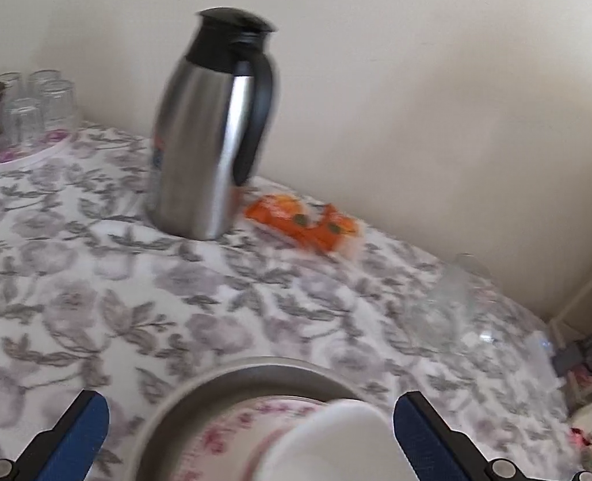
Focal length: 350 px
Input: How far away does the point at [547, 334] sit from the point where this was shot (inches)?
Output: 23.8 inches.
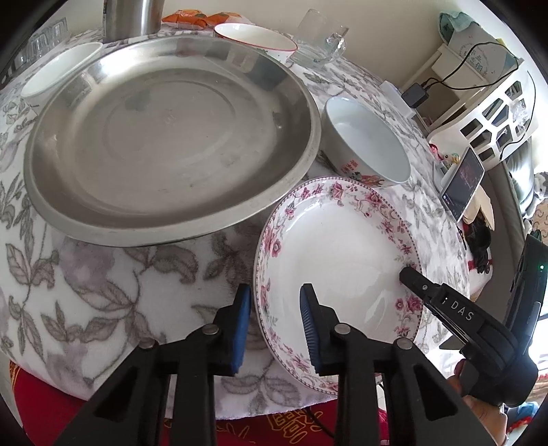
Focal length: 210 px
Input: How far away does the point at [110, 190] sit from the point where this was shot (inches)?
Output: 4.1 inches.
